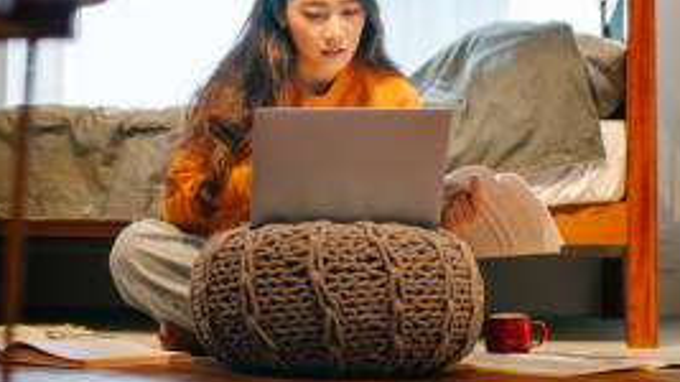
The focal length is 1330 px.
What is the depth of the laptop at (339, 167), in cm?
201.0
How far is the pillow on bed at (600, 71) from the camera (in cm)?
308.6
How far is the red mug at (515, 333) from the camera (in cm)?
247.5
